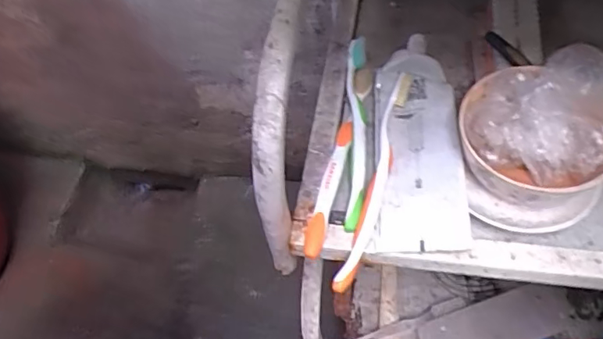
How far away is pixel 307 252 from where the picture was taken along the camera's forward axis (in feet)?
1.147

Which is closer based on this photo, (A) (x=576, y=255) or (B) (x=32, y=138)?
(A) (x=576, y=255)

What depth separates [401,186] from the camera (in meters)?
0.371

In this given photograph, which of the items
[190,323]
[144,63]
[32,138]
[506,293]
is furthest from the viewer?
[32,138]

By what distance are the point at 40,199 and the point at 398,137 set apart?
2.363 ft

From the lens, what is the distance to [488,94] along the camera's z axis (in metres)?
0.367

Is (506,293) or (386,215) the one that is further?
(506,293)

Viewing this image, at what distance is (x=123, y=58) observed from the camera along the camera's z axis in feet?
2.251

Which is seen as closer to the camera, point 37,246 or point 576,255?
point 576,255

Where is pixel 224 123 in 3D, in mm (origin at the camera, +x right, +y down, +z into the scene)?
(-114, -68, 791)

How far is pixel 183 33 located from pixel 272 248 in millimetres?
382

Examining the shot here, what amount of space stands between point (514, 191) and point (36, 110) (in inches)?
29.51

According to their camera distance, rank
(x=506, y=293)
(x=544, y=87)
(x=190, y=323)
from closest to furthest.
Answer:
1. (x=544, y=87)
2. (x=506, y=293)
3. (x=190, y=323)

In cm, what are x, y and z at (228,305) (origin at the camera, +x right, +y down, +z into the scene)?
(-11.0, 20.3, 79.9)

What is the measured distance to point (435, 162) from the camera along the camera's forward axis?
377 mm

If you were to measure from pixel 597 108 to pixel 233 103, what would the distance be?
51.1 centimetres

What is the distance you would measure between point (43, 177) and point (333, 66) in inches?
26.65

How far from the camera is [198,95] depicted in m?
0.754

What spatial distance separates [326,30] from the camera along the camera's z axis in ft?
2.042

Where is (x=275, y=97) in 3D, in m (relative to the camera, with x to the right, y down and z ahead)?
(-0.015, -0.040, 0.297)

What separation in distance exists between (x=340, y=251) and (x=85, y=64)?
20.00 inches

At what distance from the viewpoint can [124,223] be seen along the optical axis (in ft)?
3.272

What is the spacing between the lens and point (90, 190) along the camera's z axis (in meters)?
0.988
